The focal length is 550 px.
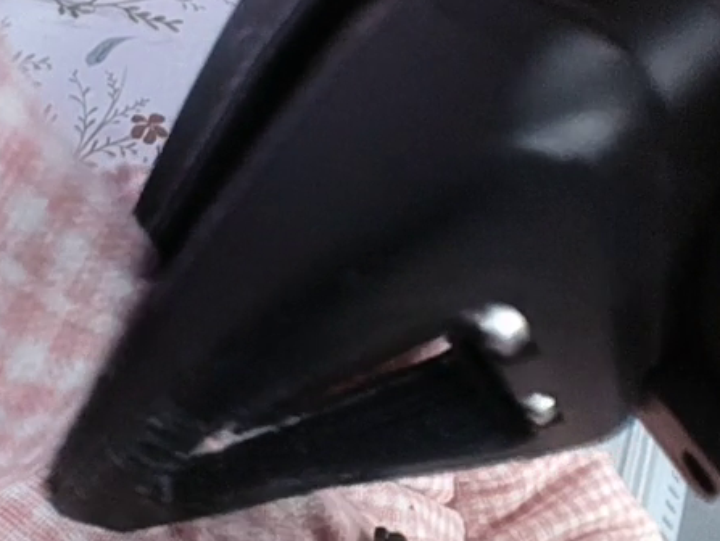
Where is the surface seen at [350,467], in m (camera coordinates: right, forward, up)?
(-0.001, 0.070, -0.026)

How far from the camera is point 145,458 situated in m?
0.063

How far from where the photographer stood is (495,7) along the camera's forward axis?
1.24 inches

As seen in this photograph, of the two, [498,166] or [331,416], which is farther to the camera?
[331,416]

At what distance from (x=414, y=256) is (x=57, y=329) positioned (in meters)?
0.047

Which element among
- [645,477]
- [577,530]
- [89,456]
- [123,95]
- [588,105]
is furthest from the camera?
[645,477]

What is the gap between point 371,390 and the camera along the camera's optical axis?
2.91 inches

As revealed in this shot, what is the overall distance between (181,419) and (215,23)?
20.8 cm

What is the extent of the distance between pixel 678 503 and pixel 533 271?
0.363 m

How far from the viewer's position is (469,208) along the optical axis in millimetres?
33

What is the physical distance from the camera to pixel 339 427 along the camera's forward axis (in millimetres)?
72

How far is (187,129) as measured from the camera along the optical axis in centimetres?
5.9

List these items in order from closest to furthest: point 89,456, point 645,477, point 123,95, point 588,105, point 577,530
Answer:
point 588,105 → point 89,456 → point 577,530 → point 123,95 → point 645,477

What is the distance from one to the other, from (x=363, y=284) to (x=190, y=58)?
201 millimetres

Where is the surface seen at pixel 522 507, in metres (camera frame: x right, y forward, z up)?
(0.053, 0.162, -0.077)

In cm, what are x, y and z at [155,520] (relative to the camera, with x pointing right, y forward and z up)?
(-3.2, 7.5, -3.9)

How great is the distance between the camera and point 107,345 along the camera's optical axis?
0.061m

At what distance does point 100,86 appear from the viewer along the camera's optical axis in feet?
0.584

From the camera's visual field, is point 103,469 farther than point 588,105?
Yes

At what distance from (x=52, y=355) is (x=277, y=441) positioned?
0.032 meters

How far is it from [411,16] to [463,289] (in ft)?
0.063

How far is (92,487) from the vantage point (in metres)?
0.067
